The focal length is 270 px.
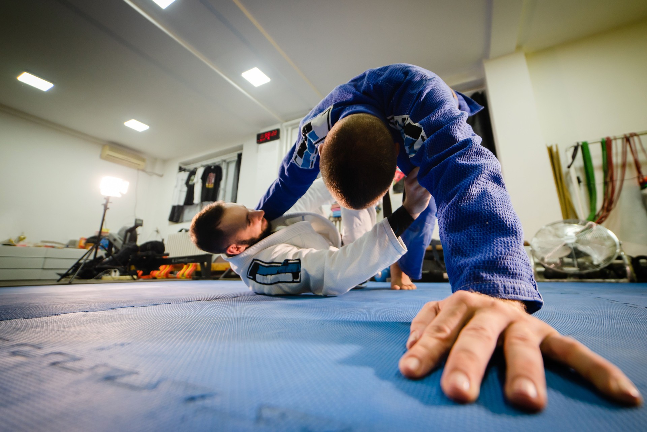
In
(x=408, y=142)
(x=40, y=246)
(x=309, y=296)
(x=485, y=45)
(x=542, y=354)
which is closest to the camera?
(x=542, y=354)

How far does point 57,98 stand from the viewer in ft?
12.8

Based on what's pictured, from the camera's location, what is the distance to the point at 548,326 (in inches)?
11.4

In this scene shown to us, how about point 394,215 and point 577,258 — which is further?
point 577,258

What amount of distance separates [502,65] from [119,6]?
3.99 meters

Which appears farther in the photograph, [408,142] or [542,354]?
[408,142]

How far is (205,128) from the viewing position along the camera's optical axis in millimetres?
4703

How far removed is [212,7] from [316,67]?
125 centimetres

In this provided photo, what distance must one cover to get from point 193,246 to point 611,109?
18.5 ft

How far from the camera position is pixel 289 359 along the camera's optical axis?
1.07 feet

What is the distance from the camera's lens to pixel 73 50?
303 centimetres

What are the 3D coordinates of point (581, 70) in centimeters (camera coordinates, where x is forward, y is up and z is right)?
(292, 157, 279)

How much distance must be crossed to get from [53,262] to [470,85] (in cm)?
601

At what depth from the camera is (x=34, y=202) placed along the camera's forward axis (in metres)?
4.37

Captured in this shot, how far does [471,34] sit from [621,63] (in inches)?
61.4

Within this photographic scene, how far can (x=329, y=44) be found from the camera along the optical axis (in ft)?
9.86

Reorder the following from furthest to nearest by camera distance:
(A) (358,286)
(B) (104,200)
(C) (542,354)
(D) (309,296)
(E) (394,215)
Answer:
1. (B) (104,200)
2. (A) (358,286)
3. (D) (309,296)
4. (E) (394,215)
5. (C) (542,354)

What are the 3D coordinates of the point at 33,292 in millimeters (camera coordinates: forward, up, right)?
(1459, -411, -1563)

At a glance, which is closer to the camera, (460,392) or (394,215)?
(460,392)

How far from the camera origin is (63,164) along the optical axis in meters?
4.73

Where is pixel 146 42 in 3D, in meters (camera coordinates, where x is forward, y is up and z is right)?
(2.97, 1.90, -1.94)

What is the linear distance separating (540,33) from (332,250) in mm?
3537

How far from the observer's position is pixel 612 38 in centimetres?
287
